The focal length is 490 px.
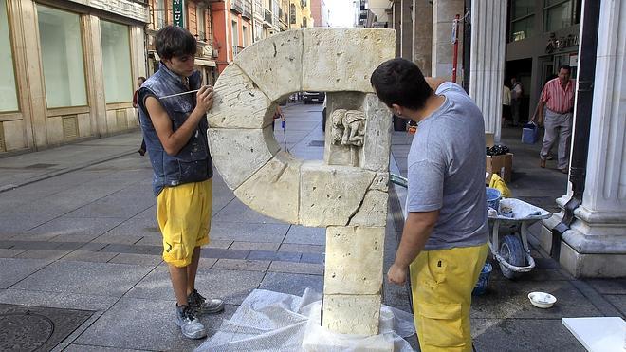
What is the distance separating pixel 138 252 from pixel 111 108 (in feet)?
41.4

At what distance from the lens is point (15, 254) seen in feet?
14.8

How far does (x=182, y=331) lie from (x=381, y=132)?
5.78 ft

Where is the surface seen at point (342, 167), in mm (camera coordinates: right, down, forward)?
(165, -47, 2691)

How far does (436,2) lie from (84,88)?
10.4 meters

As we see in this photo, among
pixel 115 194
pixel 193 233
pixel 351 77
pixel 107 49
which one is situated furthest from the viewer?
pixel 107 49

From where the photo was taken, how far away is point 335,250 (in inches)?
109

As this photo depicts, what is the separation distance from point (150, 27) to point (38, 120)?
25.5 ft

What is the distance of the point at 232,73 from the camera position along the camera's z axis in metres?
2.65

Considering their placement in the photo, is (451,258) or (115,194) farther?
(115,194)

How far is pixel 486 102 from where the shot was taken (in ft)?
26.5

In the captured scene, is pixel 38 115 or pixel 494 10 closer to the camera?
pixel 494 10

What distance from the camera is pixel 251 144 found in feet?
8.91

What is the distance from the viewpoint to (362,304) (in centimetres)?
280

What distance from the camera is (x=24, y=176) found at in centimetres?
838

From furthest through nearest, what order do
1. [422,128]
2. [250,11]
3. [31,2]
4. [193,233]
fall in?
[250,11] → [31,2] → [193,233] → [422,128]

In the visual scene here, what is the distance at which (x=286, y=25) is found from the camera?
52875mm

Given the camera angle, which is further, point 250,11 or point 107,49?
point 250,11

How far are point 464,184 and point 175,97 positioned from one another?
1.72m

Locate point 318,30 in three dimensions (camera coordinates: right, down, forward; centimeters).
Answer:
(3, -75, 253)

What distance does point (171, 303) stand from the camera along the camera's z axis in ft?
11.5

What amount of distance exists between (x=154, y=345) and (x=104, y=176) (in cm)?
606

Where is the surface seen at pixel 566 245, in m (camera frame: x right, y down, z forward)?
(2.07, 0.56, 3.98)
